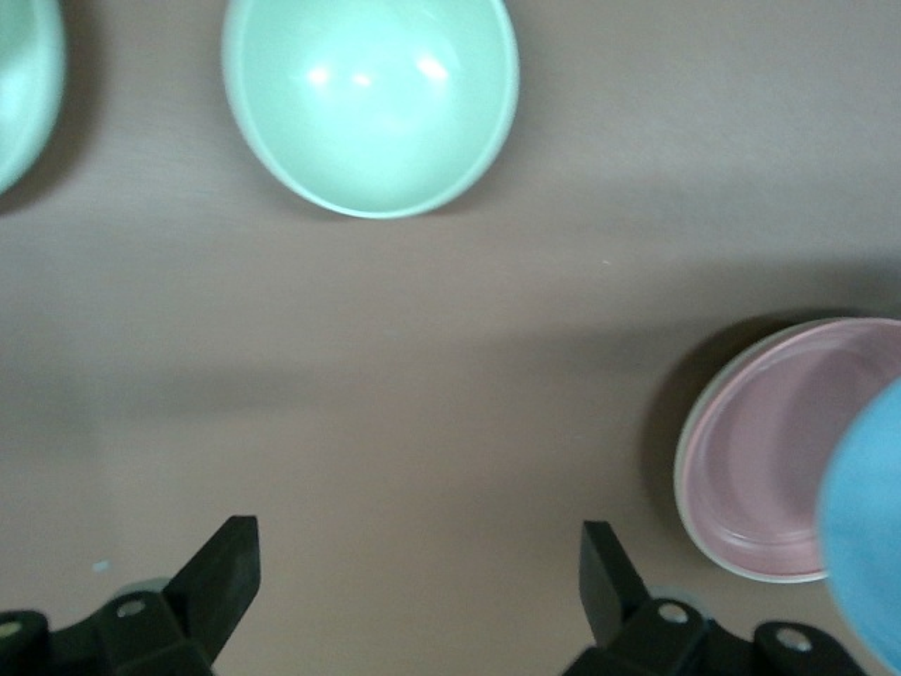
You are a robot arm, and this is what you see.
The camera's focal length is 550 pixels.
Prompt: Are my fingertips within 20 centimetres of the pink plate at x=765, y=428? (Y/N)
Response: N

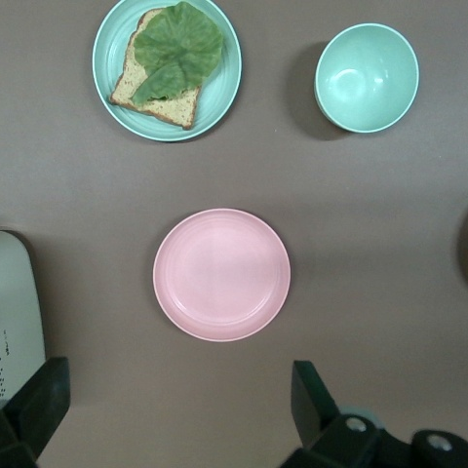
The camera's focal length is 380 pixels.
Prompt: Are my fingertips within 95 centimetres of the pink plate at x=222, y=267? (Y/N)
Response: Y

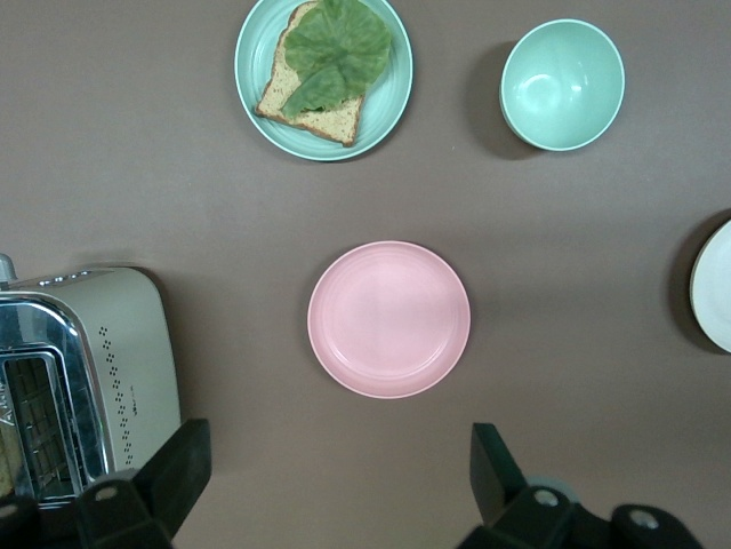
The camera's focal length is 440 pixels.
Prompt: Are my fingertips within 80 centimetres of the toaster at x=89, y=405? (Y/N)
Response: Y

